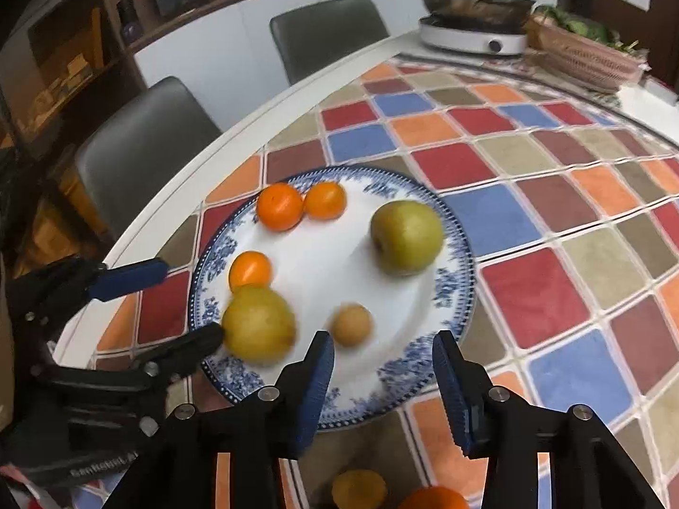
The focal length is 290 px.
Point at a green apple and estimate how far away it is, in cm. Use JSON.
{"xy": [406, 237], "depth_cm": 17.0}
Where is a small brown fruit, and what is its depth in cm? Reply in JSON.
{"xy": [351, 323], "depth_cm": 16.4}
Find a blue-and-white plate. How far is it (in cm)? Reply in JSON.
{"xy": [454, 246], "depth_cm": 19.8}
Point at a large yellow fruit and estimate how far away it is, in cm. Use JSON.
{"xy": [258, 322], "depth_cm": 15.1}
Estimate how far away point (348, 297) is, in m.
0.196
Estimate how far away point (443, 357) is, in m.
0.098
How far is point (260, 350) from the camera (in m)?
0.151
